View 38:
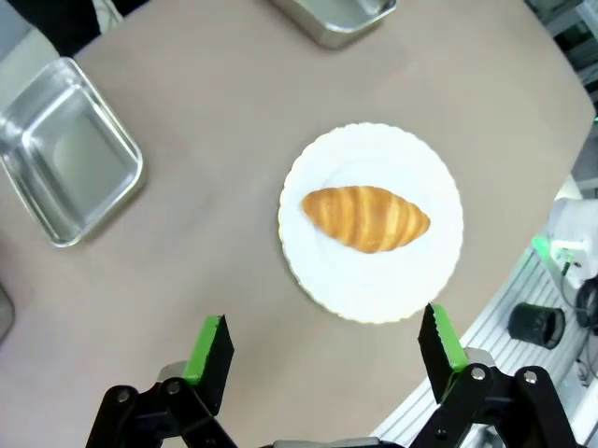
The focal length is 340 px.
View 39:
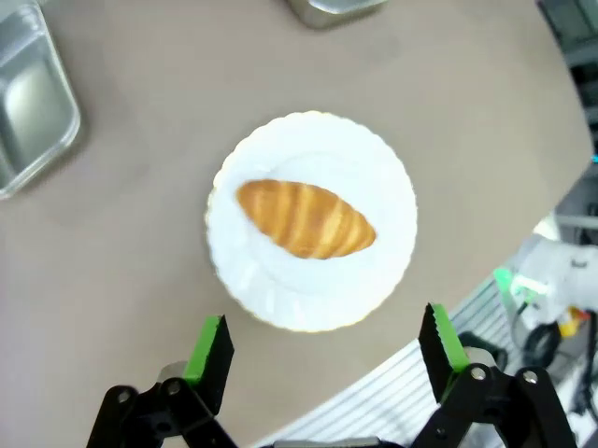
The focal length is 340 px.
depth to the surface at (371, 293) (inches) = 14.2
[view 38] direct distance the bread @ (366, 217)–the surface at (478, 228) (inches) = 7.4
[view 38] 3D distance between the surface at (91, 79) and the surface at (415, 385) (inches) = 21.6
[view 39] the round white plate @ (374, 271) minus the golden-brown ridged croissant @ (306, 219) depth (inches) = 2.2
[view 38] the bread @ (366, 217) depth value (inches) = 13.1
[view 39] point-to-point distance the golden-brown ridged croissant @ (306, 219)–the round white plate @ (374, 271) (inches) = 4.3
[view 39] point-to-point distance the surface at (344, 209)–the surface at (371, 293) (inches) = 4.2
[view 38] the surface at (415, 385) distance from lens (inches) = 15.0
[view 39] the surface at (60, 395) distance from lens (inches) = 11.5
